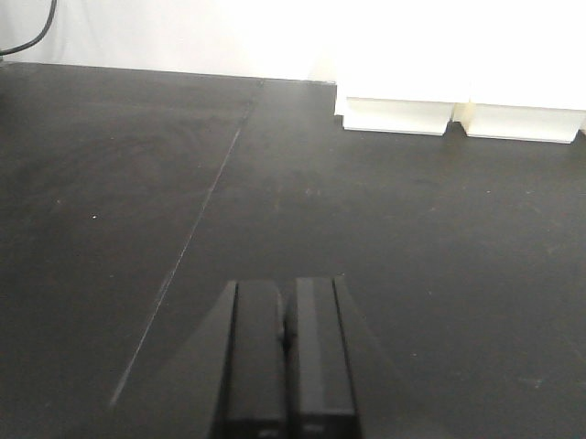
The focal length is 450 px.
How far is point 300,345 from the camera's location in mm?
85

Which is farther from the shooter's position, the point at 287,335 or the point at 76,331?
the point at 76,331

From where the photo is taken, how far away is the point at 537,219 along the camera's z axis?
43.0 centimetres

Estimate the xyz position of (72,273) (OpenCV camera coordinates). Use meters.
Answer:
(-0.161, 0.057, 0.344)

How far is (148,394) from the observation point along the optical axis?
71mm

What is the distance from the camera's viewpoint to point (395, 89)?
54.6cm

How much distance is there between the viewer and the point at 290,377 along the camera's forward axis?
0.262ft

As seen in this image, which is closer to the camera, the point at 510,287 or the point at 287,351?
the point at 287,351

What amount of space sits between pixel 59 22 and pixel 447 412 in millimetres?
813

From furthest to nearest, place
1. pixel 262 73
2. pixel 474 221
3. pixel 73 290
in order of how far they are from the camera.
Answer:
pixel 262 73, pixel 474 221, pixel 73 290

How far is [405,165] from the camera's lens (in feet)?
1.685

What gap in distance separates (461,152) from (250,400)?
527 millimetres

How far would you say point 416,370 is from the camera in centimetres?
28.0

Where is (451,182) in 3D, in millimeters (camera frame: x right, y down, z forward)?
(178, -18, 482)

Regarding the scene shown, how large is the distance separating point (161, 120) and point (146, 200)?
20.6 cm

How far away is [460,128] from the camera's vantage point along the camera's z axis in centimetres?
61.1

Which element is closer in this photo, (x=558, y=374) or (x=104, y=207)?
(x=558, y=374)

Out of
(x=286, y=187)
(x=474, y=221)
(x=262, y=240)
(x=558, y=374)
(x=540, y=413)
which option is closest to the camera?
(x=540, y=413)

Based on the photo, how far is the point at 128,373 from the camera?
0.894 feet

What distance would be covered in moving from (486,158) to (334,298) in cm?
49.4

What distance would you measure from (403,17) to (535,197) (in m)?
0.360

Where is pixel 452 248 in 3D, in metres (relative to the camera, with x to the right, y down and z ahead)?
(0.143, 0.041, 0.385)

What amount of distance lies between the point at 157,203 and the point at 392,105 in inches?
12.30
